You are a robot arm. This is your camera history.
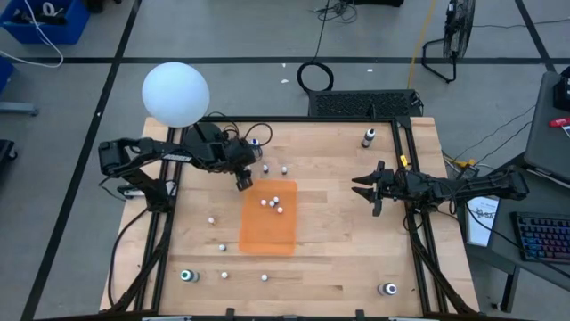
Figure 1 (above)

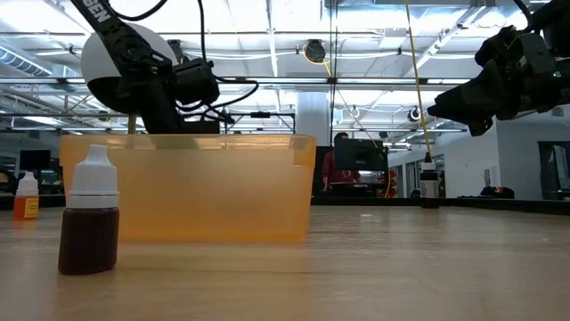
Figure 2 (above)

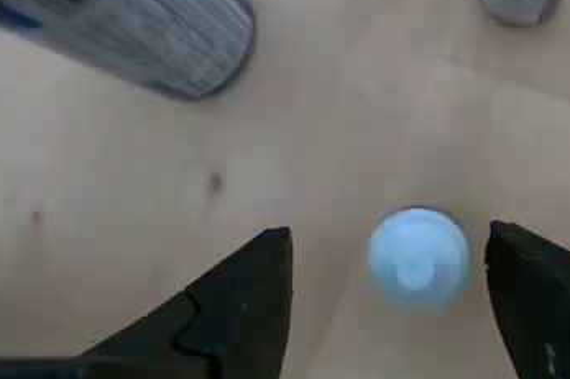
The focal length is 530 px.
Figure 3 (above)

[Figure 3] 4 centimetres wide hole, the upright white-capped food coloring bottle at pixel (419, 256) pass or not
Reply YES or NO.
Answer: YES
